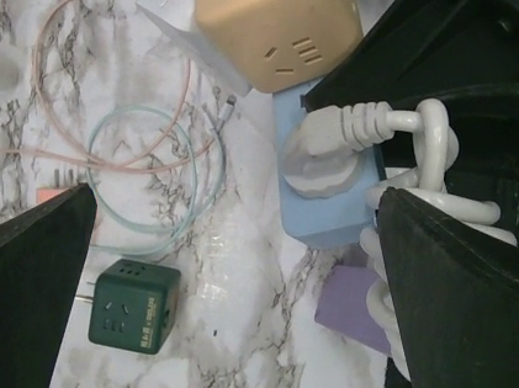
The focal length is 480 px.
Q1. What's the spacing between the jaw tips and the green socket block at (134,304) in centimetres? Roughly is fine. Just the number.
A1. 26

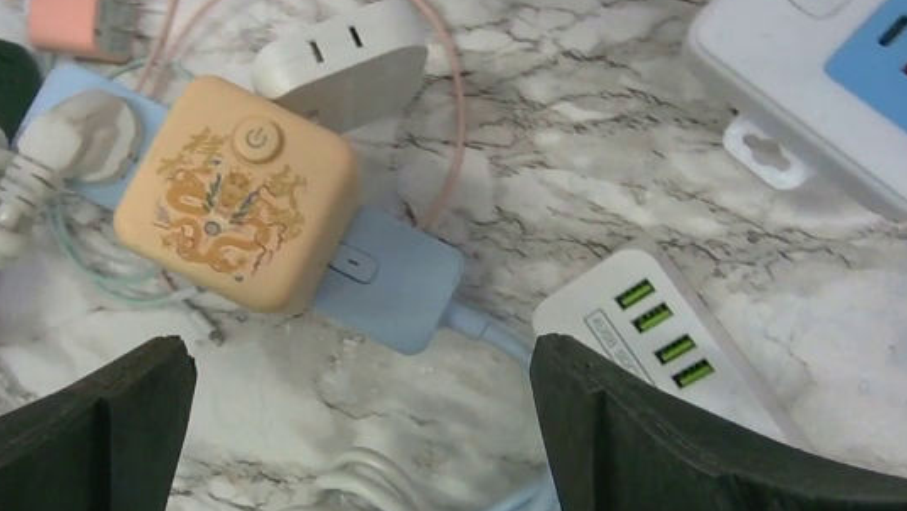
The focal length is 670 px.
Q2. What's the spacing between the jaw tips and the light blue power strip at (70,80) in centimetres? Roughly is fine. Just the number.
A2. 17

